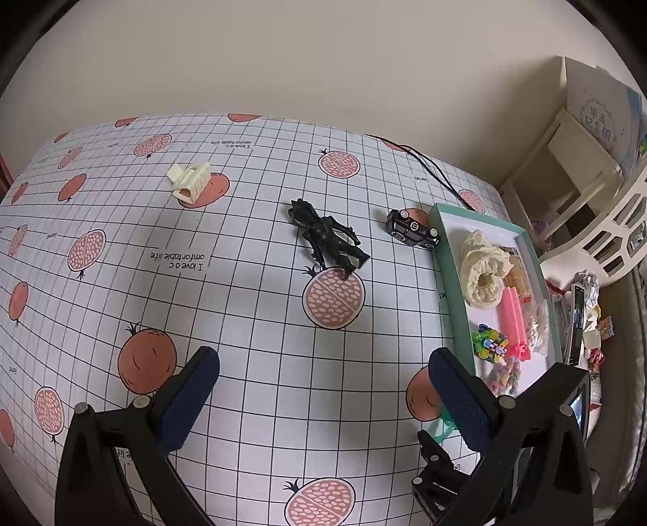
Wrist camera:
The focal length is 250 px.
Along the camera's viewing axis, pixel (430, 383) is 9 inches out.
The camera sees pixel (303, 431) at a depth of 8 inches.
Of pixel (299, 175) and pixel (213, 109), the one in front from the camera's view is pixel (299, 175).
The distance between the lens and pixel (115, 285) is 8 inches.
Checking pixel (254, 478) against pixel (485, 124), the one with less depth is pixel (254, 478).
